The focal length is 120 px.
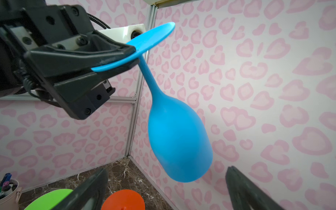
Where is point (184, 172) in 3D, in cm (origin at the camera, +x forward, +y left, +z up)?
(14.9, -1.9, -7.6)

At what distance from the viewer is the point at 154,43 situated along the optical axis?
8.4 cm

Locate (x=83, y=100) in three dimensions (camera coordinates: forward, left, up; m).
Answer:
(0.133, 0.093, 0.005)

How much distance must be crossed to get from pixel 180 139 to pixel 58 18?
161 millimetres

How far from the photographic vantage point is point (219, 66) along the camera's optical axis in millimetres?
519

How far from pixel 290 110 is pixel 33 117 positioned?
968 millimetres

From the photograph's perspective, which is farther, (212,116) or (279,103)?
(212,116)

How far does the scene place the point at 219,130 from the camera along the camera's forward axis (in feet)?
1.683

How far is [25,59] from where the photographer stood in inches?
3.75

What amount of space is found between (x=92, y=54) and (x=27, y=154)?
30.23 inches

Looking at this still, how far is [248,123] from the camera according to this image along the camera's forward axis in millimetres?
447

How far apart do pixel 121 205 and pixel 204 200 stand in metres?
0.454

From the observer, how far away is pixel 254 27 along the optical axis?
1.446 ft

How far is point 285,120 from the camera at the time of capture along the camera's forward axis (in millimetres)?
385

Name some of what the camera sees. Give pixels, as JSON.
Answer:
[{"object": "blue wine glass", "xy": [179, 141]}]

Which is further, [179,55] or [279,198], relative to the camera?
[179,55]

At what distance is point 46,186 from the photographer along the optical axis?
0.557 meters

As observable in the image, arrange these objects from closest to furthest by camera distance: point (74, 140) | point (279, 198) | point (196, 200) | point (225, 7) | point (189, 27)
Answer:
point (279, 198) < point (225, 7) < point (196, 200) < point (189, 27) < point (74, 140)
